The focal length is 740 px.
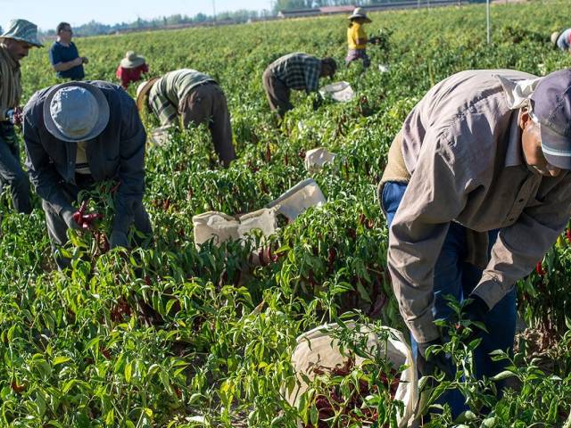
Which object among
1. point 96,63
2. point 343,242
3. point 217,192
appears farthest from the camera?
point 96,63

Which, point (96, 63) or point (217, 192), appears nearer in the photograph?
point (217, 192)

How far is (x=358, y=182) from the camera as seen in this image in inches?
196

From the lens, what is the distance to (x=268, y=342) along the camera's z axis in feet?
8.79

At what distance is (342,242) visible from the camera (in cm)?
373

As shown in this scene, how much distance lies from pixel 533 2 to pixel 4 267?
41.4 meters

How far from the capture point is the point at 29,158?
3.78 metres

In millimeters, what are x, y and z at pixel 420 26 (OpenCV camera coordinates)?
(5251, -7295, 28738)

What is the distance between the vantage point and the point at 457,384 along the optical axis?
2168mm

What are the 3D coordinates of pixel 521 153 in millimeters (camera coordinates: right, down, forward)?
(694, -177, 2174)

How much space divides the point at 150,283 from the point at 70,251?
1.49 ft

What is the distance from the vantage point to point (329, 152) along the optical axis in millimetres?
5763

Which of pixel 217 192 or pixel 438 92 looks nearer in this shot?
pixel 438 92

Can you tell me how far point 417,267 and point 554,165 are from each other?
0.56 m

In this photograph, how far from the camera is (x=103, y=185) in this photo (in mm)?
3732

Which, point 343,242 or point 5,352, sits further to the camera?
point 343,242

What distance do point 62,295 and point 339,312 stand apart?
53.5 inches

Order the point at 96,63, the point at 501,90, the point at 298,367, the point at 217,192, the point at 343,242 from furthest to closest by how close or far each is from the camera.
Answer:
1. the point at 96,63
2. the point at 217,192
3. the point at 343,242
4. the point at 298,367
5. the point at 501,90

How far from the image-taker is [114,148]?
3.74m

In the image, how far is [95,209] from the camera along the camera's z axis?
3660 mm

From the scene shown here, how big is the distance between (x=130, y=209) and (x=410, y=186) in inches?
75.0

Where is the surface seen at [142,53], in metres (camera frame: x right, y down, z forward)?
(-5.53, -6.18, 28.64)

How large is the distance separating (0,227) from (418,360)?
134 inches
